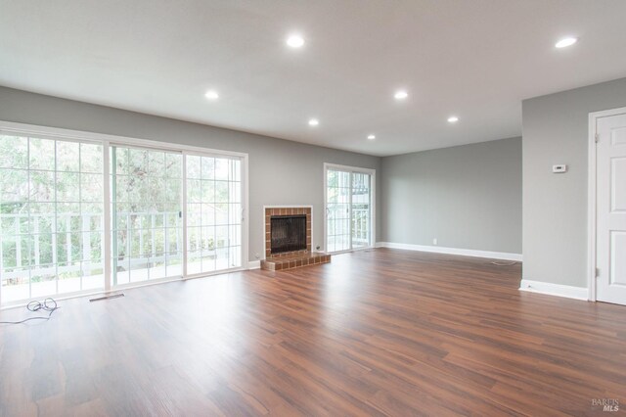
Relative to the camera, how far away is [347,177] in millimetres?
7859

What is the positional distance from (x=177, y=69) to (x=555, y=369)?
13.3 feet

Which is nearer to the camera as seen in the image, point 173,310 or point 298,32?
point 298,32

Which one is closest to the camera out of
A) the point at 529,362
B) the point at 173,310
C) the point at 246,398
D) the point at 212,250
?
the point at 246,398

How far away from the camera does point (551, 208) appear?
3.86 metres

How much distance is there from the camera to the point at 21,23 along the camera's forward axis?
2.28 metres

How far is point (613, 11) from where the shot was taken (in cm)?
219

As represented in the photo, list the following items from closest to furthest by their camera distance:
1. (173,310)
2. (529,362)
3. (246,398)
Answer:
(246,398) < (529,362) < (173,310)

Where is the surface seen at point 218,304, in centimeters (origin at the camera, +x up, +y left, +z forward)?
(-113, 111, 358)

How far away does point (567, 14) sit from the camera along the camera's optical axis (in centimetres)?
220

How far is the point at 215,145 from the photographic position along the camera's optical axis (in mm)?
5297

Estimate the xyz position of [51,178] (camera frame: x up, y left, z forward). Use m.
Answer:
(0.38, 3.31, 3.86)

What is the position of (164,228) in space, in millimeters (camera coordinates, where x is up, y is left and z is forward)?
(-314, 2322, 4777)

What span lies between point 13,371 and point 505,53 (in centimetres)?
469

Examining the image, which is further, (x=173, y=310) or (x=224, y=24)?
(x=173, y=310)

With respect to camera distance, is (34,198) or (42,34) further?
(34,198)

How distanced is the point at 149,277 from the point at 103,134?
2.13m

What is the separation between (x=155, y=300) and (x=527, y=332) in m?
4.03

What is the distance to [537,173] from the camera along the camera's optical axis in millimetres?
3955

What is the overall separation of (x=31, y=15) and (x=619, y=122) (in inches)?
221

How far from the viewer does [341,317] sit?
313 centimetres

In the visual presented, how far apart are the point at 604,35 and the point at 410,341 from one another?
2986 millimetres

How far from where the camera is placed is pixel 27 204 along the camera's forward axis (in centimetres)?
367
